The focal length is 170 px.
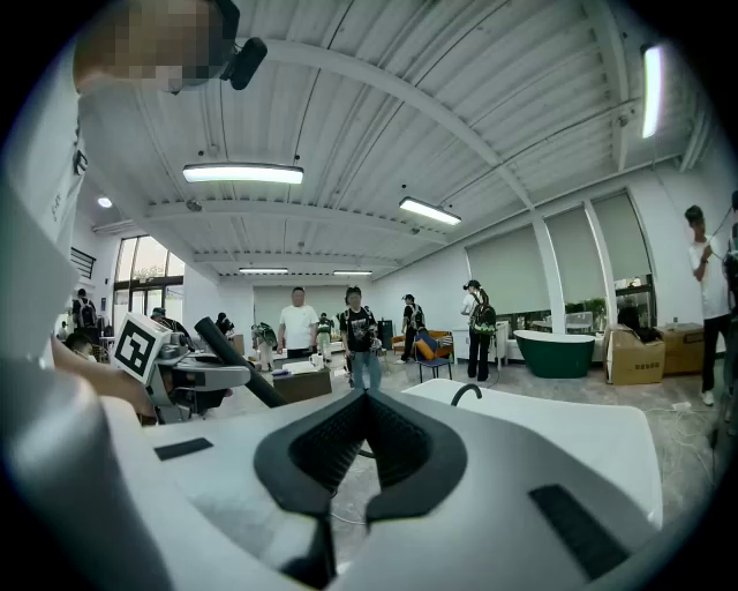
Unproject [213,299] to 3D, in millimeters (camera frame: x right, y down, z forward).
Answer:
(-4463, -3, 4011)

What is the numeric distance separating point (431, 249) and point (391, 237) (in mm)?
1155

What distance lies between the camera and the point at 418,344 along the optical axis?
8.201 ft

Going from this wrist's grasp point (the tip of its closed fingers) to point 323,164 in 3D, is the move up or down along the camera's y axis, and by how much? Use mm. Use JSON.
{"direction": "up", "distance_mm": 1504}

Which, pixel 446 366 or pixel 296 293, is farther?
pixel 446 366

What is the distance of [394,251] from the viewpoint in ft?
14.152

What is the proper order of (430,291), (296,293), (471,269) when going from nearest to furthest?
(296,293) → (471,269) → (430,291)

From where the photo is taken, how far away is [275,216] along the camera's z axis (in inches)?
80.84

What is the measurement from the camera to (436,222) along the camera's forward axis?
3.050 meters

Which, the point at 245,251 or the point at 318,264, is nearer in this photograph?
the point at 245,251

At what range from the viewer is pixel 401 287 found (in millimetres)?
5245

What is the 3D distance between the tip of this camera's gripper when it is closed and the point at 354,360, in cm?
221.3

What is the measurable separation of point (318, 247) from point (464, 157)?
3088 mm

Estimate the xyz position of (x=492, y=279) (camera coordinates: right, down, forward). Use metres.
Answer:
(2.453, -0.394, 3.063)

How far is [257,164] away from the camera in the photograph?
112.0cm

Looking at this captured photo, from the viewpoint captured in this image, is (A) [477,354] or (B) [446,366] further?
(B) [446,366]

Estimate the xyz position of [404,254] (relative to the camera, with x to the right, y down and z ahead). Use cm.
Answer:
(92.7, -123.0, 463.0)

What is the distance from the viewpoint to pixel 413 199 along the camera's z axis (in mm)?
1934

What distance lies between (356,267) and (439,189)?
118.57 inches

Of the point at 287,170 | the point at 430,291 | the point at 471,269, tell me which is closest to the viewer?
the point at 287,170

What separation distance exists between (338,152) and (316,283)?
3.997 meters

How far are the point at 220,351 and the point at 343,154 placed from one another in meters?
2.018

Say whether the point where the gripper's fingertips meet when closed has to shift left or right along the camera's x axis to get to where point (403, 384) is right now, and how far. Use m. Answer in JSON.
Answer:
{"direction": "right", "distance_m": 0.542}

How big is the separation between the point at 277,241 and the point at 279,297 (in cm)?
206.5

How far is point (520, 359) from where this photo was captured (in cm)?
239.6

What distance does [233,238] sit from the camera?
2.634m

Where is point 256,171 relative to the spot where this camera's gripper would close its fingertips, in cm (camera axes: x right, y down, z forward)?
(-98.5, -117.3, 105.6)
